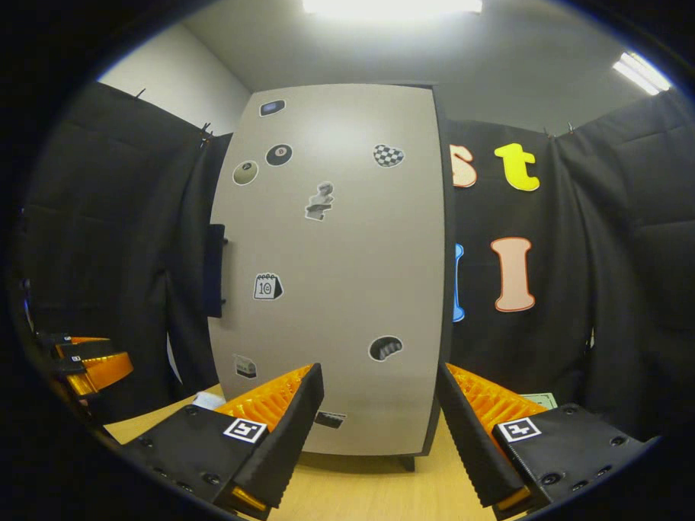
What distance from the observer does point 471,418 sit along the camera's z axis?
0.237 ft

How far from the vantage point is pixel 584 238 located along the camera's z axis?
1.908 feet

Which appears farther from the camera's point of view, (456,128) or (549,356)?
(456,128)

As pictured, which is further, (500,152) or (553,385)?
(500,152)

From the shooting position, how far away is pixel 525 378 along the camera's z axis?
0.623 m

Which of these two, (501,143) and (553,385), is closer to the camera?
(553,385)

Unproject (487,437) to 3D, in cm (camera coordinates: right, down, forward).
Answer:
(4.7, 7.3, 5.5)

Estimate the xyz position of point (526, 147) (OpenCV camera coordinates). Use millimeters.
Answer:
(794, -605, 777)

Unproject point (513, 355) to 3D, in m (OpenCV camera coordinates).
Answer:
(0.580, 0.388, 0.660)

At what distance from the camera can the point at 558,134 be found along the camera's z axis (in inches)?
27.67

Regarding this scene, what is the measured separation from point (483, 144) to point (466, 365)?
3.407 ft

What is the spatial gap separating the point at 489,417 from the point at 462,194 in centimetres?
91.5

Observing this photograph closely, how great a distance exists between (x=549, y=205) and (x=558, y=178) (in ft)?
0.571

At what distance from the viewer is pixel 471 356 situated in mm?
706

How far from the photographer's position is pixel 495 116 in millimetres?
854

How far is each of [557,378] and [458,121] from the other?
1.351 m

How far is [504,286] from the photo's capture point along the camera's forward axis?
28.24 inches

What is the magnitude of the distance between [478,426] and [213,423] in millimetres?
104

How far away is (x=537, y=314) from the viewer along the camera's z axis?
65.7cm

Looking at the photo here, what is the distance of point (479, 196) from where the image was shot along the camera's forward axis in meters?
0.804

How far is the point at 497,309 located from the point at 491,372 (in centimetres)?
27.0
